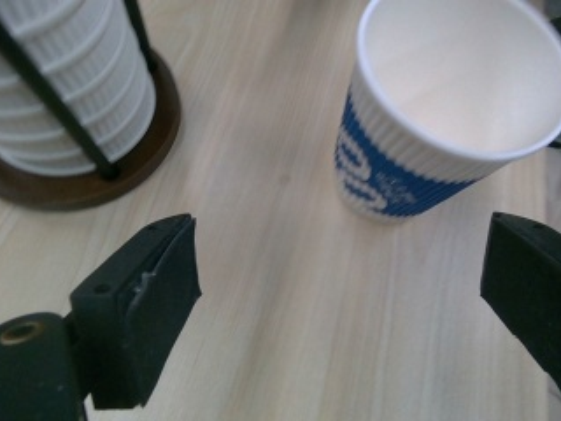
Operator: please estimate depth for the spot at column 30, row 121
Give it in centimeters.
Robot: about 14cm
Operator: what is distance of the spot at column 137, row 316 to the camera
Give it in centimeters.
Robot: about 7cm
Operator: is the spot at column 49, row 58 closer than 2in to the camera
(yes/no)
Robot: no
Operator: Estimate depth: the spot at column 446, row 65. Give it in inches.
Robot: about 6in
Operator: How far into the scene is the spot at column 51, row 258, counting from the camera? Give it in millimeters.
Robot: about 177mm
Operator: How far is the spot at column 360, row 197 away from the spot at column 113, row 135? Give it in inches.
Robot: about 4in
